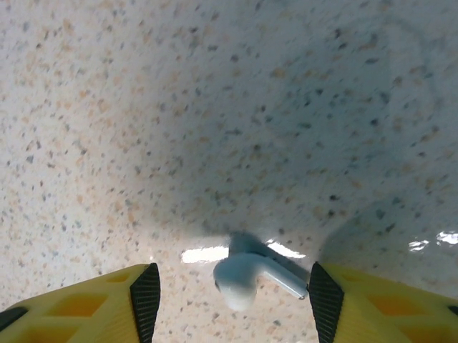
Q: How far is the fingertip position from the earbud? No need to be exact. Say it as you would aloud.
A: One centimetre
